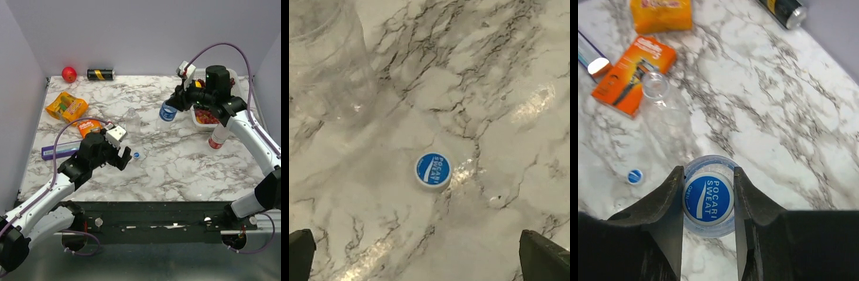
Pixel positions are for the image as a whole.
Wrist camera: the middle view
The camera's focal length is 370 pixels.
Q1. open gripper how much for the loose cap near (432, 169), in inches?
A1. 1.1 in wide.

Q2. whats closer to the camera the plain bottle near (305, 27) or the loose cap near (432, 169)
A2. The plain bottle is nearer.

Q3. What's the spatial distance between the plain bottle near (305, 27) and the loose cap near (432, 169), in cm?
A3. Close to 13.5 cm.

